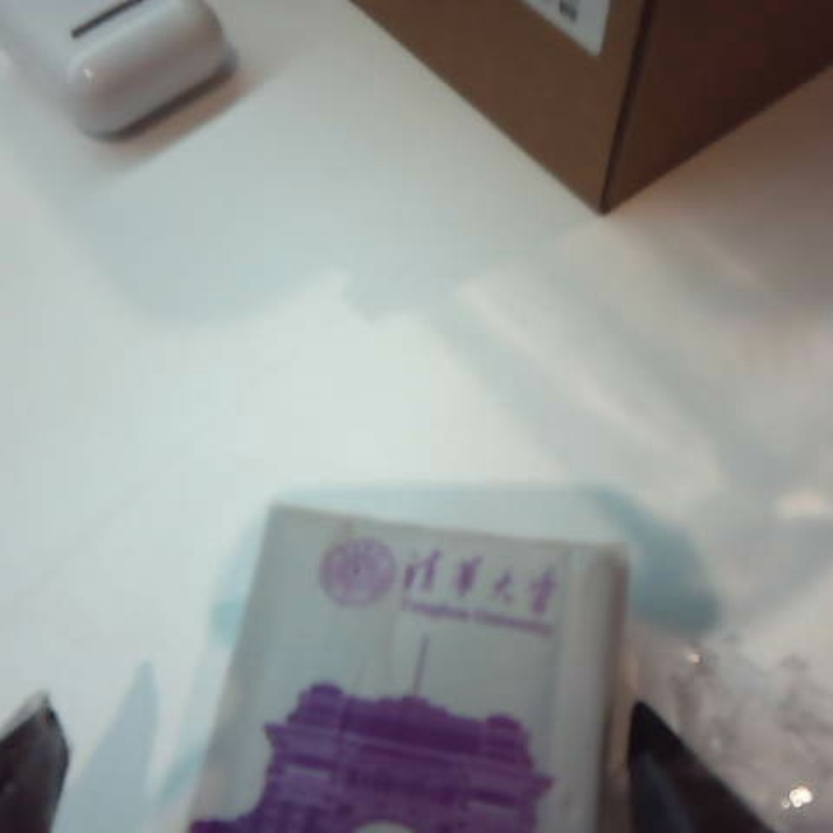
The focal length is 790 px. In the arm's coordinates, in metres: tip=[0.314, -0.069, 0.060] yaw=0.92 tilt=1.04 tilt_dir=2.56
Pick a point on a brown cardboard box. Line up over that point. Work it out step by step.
Brown cardboard box: pixel (663, 78)
Going straight down, the gripper lands at: (346, 739)
Error right in the image ~ 0.053 m
Error up in the image ~ 0.116 m
Image right, in the arm's axes = (cos(yaw), sin(yaw)) = (cos(0.92), sin(0.92)) = (0.606, 0.796)
Image up, in the arm's axes = (-sin(yaw), cos(yaw)) = (-0.796, 0.606)
Move = error right * image right + error up * image up = 0.053 * (0.606, 0.796) + 0.116 * (-0.796, 0.606) = (-0.060, 0.112) m
Target = tip + move = (0.314, -0.069) + (-0.060, 0.112) = (0.254, 0.043) m
Distance to move = sqrt((-0.060)**2 + 0.112**2) = 0.127 m
Lined up before moving (within 0.02 m)? 0.127 >= 0.02, so no
